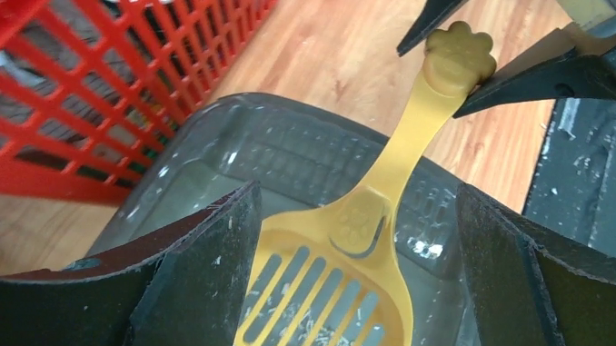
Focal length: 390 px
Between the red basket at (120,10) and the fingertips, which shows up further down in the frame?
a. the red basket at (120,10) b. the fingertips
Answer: b
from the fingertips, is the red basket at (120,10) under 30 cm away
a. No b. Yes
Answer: b
